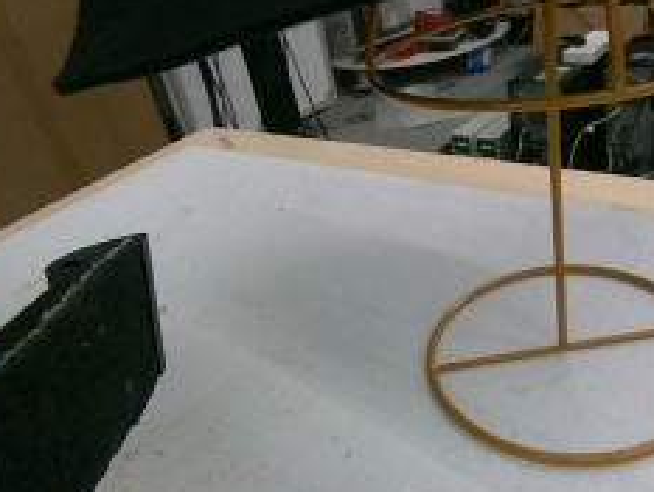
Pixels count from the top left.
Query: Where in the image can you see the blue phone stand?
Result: blue phone stand not found
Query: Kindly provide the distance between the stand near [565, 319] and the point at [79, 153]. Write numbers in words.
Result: two thousand fifty-one millimetres
